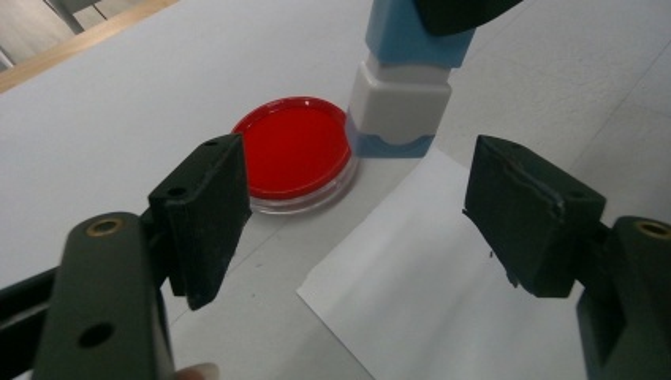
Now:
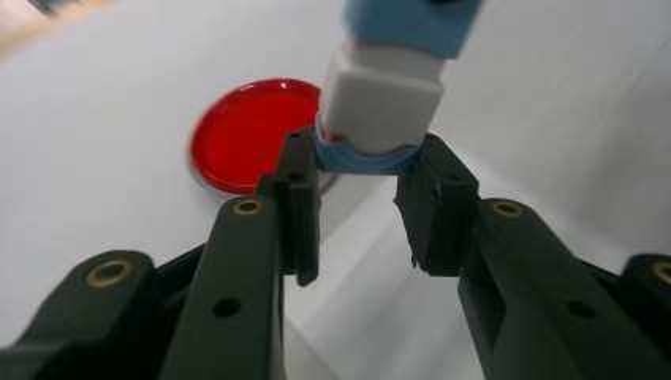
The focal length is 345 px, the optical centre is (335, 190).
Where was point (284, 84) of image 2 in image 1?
[307, 102]
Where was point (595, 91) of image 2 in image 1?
[587, 113]
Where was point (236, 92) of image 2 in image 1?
[263, 108]
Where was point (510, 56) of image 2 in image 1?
[511, 79]
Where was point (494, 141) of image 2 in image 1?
hidden
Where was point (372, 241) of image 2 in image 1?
[388, 245]
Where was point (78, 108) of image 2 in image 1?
[115, 119]
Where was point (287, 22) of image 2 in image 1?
[306, 42]
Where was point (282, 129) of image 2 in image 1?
[306, 143]
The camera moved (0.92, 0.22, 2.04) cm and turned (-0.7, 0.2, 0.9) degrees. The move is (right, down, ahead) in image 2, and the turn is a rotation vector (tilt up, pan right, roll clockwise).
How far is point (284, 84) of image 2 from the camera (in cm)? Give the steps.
Match in image 1: (307, 102)
Lens distortion: small
Corrected for the turn = (307, 102) rotated by (0.7, -0.2, -0.9) degrees = (304, 98)
Parallax in x = 304 - 284 = 20 px
Pixels from centre = 304 - 335 = -31 px
Depth = (focal length * move right - pixels from centre * move ahead) / parallax = (345 * 0.92 - (-31) * 2.04) / 20 = (317.4 - (-63.24)) / 20 = 380.64 / 20 = 19.0 cm
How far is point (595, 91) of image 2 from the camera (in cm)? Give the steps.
Match in image 1: (587, 113)
Lens distortion: small
Corrected for the turn = (587, 113) rotated by (0.7, -0.2, -0.9) degrees = (585, 105)
Parallax in y = 105 - 91 = 14 px
Pixels from centre = 105 - 190 = -85 px
Depth = (focal length * move down - pixels from centre * move ahead) / parallax = (345 * 0.22 - (-85) * 2.04) / 14 = (75.9 - (-173.4)) / 14 = 249.3 / 14 = 17.8 cm
